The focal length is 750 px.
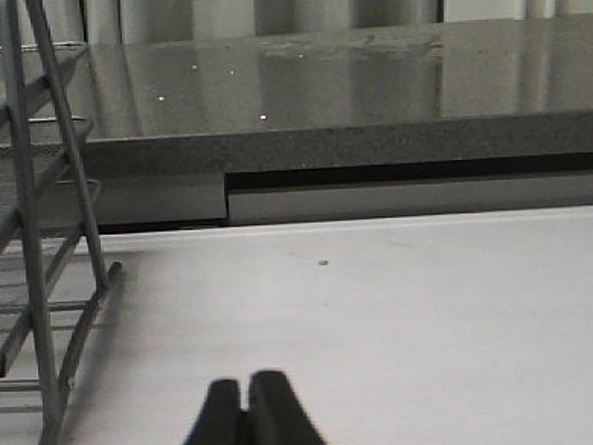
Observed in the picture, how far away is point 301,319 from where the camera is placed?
544 millimetres

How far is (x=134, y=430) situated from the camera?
43.0 cm

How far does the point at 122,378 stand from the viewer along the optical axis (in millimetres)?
480

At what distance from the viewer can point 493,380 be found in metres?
0.469

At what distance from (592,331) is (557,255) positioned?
0.119 m

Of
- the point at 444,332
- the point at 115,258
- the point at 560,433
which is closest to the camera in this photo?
the point at 560,433

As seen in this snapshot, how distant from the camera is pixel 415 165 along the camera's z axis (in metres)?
0.703

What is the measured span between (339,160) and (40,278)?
336 mm

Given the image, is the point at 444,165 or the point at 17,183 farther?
the point at 444,165

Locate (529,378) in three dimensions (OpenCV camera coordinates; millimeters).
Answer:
(141, 95, 470)

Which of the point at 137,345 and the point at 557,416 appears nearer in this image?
the point at 557,416

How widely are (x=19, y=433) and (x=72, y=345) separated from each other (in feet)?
0.225

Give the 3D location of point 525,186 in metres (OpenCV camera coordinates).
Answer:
(0.208, -0.033, 0.706)

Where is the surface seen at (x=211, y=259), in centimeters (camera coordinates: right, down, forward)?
(-7.3, 3.2, 63.7)

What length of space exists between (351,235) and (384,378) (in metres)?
0.218

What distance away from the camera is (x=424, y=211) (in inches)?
27.91

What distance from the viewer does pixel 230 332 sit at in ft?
1.734

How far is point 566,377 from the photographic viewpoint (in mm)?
470

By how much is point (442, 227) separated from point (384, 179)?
0.229 ft

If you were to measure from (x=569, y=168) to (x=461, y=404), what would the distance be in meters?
0.344

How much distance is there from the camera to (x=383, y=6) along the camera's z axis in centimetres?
126.8

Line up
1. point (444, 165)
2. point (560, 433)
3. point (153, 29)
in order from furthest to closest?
point (153, 29) > point (444, 165) > point (560, 433)

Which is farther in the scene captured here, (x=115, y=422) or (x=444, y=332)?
(x=444, y=332)
